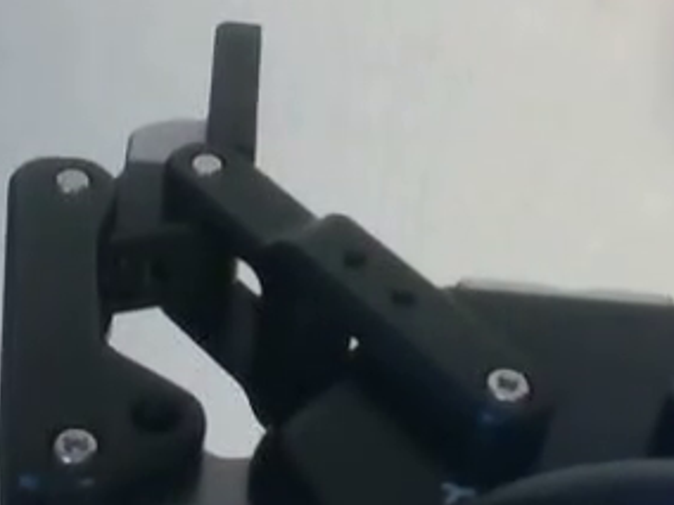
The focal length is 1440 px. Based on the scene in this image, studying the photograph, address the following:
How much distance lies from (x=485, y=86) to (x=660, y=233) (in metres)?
0.10

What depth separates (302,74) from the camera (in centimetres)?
51.9

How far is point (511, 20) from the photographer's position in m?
0.50

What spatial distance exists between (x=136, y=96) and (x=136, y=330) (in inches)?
4.71

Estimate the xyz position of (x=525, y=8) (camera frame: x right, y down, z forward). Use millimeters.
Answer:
(65, -84, 499)

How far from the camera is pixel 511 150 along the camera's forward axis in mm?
538

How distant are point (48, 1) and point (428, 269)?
0.18 metres

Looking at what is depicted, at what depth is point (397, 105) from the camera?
0.53 meters

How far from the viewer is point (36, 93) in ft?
1.73

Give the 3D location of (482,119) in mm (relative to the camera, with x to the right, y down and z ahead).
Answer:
(53, -49, 529)

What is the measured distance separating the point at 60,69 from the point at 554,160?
184 millimetres

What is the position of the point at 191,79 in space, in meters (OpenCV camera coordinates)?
(-0.053, -0.062, 0.521)

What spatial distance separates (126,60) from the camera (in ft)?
1.69

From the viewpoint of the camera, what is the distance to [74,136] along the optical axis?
53.9cm

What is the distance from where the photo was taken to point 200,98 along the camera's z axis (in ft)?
1.73

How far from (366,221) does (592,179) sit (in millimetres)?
88

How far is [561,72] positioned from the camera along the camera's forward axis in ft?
1.69

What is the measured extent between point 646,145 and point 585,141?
0.075 feet
